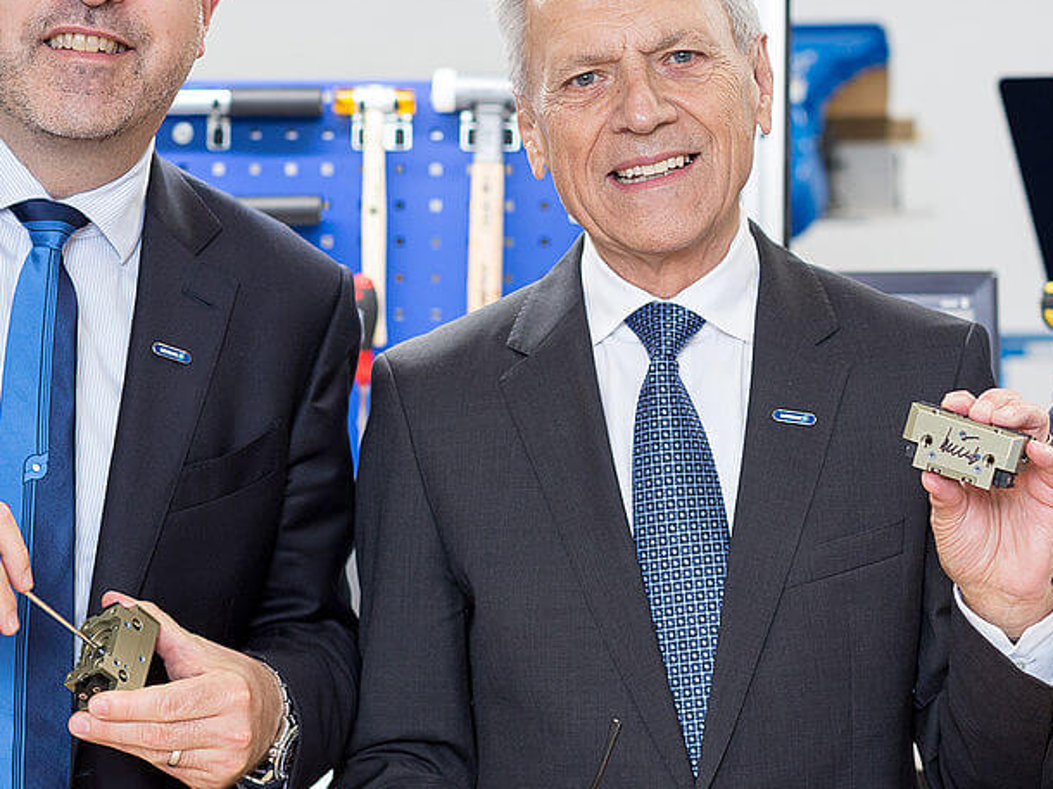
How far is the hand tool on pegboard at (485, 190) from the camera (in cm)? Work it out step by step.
Edge pixels: (472, 77), (472, 310)
True span ≈ 35.9 cm
Span in the image = 310 - 77 = 233 px
Focal length ≈ 1770 px
Distance = focal length × true span / span in the image = 1770 × 35.9 / 233 = 272.7 cm
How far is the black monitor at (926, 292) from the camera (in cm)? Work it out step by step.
Edge pixels: (845, 272), (997, 378)
True span ≈ 29.7 cm
Span in the image = √((997 - 845)² + (378 - 272)²) = 185 px
Distance = focal length × true span / span in the image = 1770 × 29.7 / 185 = 284.2 cm
